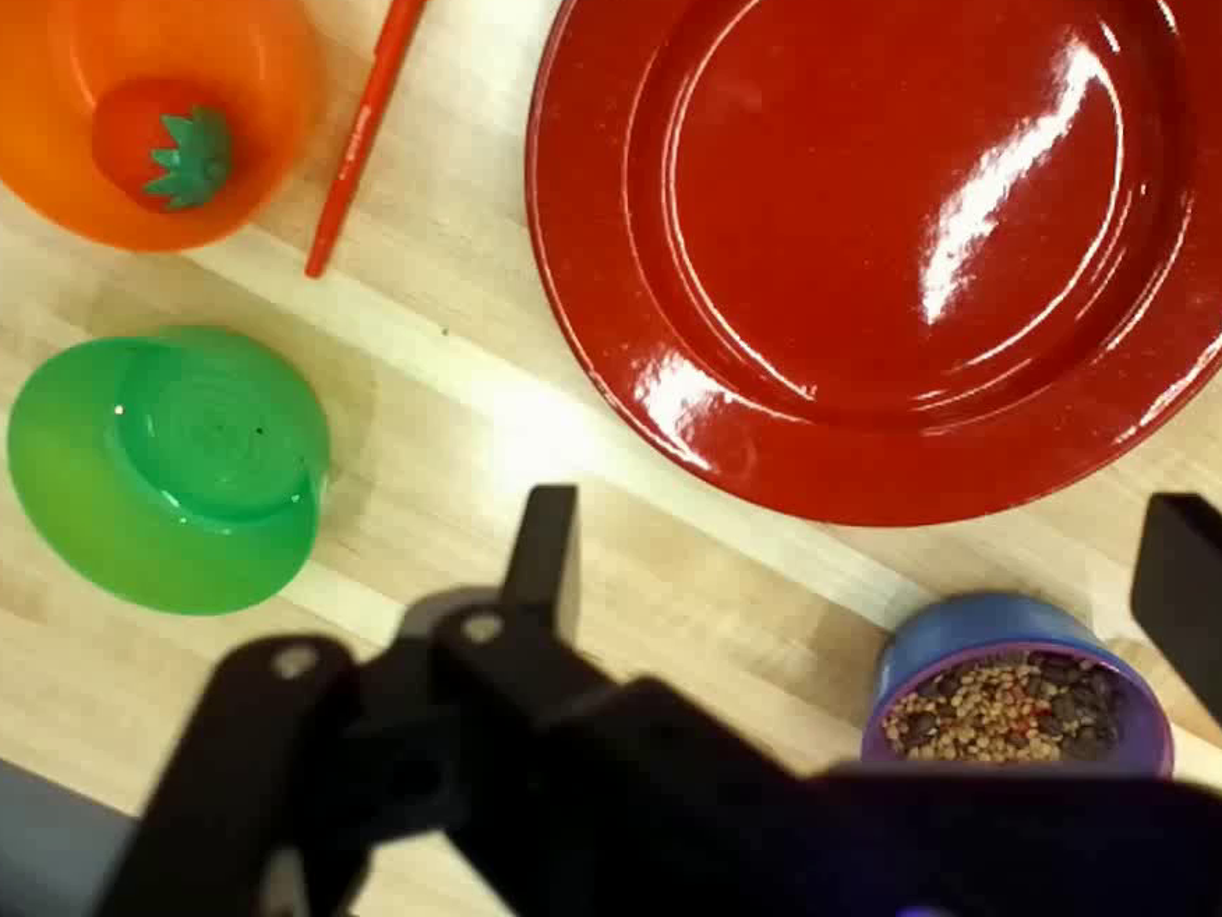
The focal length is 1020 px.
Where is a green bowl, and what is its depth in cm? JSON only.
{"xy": [166, 423], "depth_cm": 43.0}
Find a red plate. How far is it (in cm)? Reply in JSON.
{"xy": [924, 133], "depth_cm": 35.9}
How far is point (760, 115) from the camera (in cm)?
36.0
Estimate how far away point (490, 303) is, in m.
0.40
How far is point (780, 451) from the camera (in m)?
0.40
